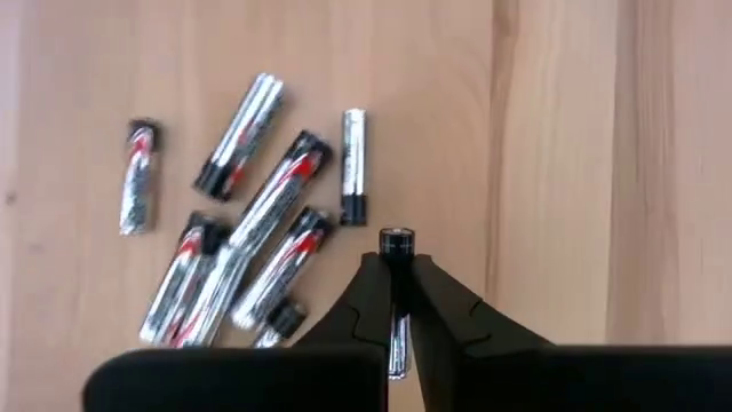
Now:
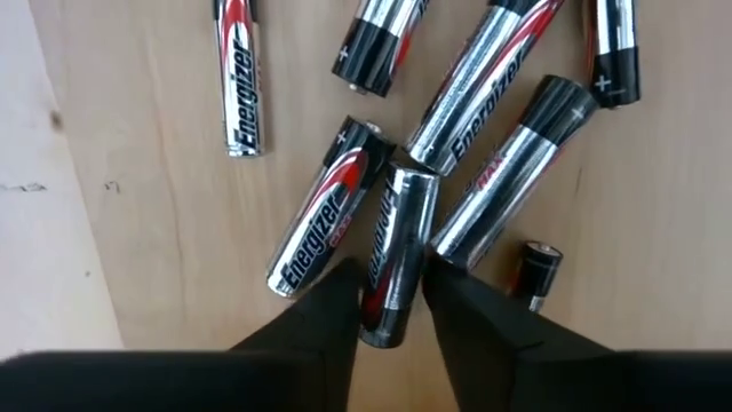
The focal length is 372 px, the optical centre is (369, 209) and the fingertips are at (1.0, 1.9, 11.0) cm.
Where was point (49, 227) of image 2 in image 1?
out of view
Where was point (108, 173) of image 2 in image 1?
[35, 238]
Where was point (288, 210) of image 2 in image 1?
[158, 273]
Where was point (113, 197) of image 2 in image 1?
[35, 254]
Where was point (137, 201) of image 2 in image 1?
[52, 259]
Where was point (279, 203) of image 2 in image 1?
[155, 267]
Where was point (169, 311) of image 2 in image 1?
[57, 348]
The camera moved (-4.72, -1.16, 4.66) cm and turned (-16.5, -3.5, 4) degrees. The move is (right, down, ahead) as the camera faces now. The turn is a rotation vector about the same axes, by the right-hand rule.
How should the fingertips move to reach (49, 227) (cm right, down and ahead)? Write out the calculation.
Same point in image 1: out of view, so can't triangulate
Estimated depth ~ 9.8 cm
Right of the camera = (x - centre x) * depth / focal length = (49 - 369) * 9.8 / 372 = -8.4 cm
Down from the camera = (y - centre y) * depth / focal length = (227 - 209) * 9.8 / 372 = 0.5 cm
From the fingertips = (right, down, depth) - fingertips = (-8.4, 0.5, 9.8) - (1.0, 1.9, 11.0) = (-9.4, -1.4, -1.2) cm
Between the fingers? no
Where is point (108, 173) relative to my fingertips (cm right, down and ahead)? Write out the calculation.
Same point in image 1: (35, 238)
Lens distortion: small, but there's too little parallax to triangulate reliably
Estimated depth ~ 9.2 cm
Right of the camera = (x - centre x) * depth / focal length = (108 - 369) * 9.2 / 372 = -6.5 cm
Down from the camera = (y - centre y) * depth / focal length = (173 - 209) * 9.2 / 372 = -0.9 cm
From the fingertips = (right, down, depth) - fingertips = (-6.5, -0.9, 9.2) - (1.0, 1.9, 11.0) = (-7.5, -2.8, -1.8) cm
Between the fingers? no
